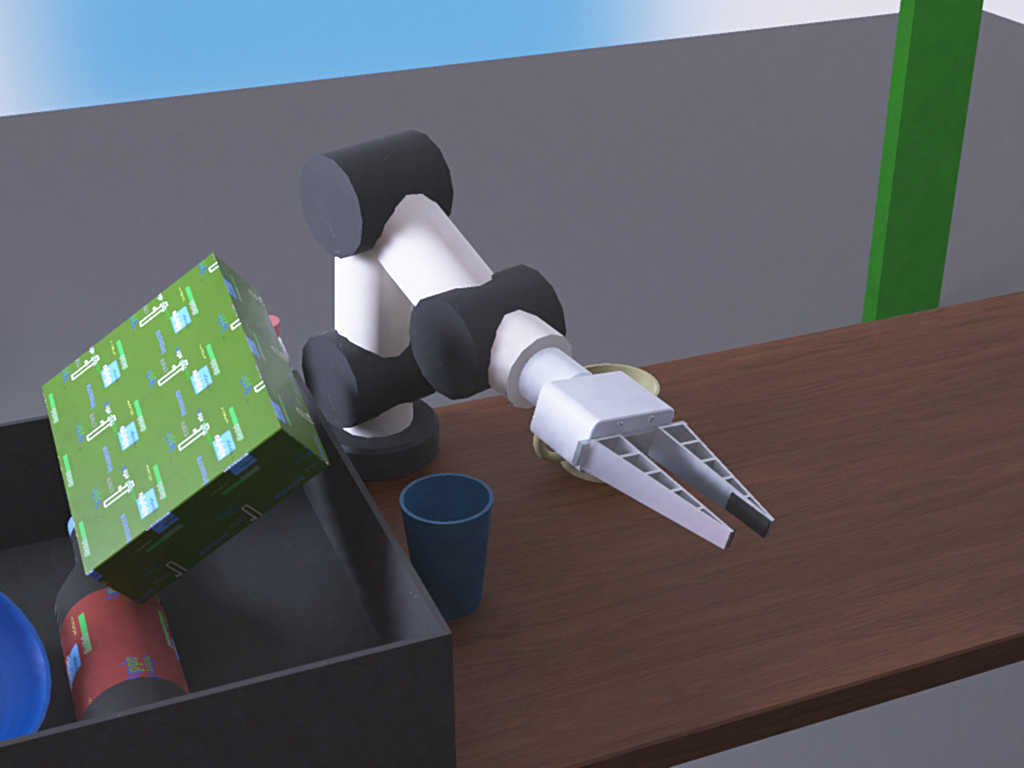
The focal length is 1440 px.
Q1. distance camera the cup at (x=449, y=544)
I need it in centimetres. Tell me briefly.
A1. I'd say 109.8 cm.

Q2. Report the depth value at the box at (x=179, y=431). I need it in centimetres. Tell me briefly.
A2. Roughly 102.3 cm.

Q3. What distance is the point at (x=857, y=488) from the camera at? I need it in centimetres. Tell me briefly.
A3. 131.0 cm, roughly.

